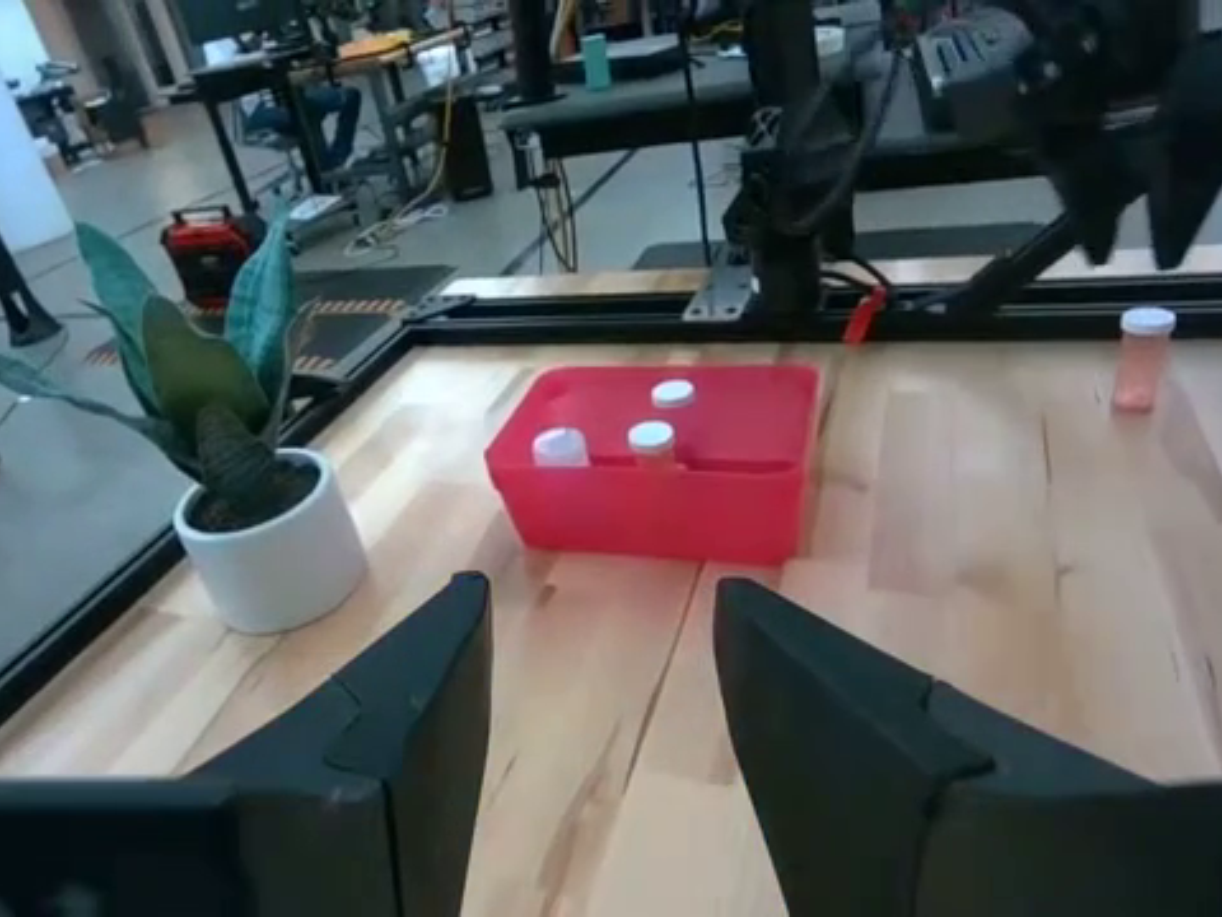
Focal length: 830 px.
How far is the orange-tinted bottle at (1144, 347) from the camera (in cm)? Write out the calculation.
Real size ~ 6.3 cm
Opposite edges: (1138, 410), (1149, 306)
Apparent size = sqrt((1149 - 1138)**2 + (410 - 306)**2) = 105 px
Depth = focal length * real size / apparent size = 830 * 6.3 / 105 = 49.8 cm
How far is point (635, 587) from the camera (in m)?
0.46
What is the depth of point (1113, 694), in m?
0.34
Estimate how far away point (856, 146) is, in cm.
60.4
